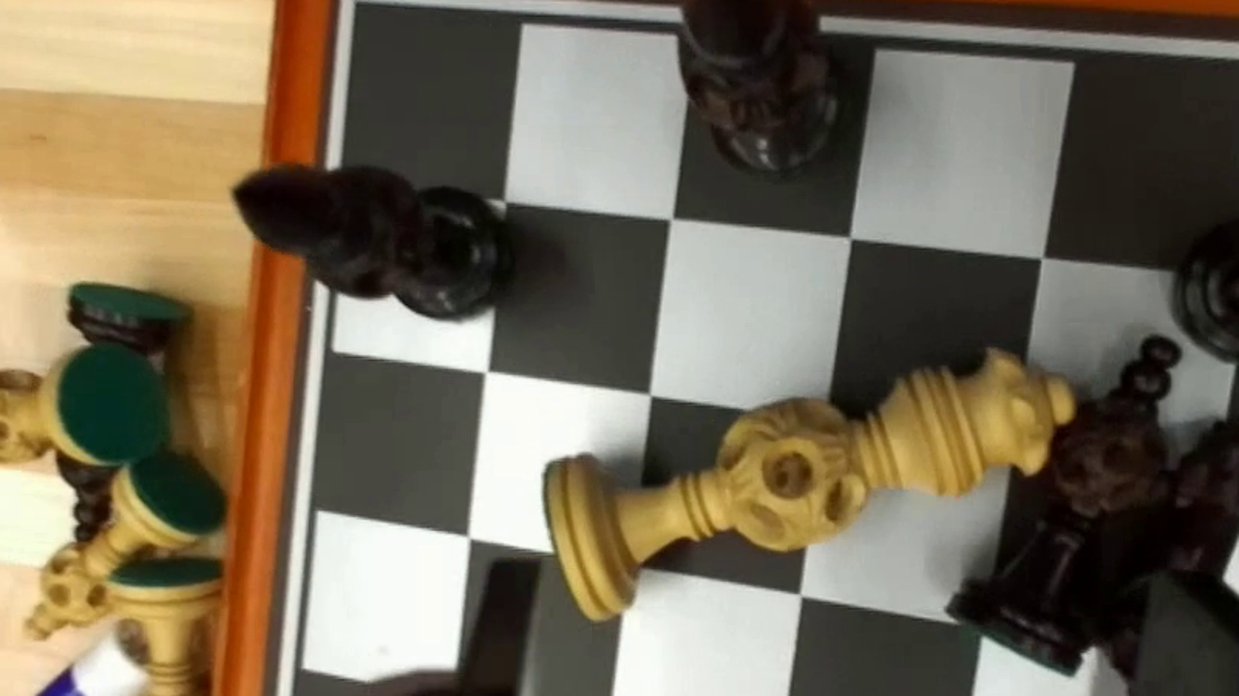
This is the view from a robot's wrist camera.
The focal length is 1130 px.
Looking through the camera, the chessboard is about 9 in away.
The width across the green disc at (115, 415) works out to 1 in.
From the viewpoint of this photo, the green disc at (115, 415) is 11 in away.
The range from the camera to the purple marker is 12 in.
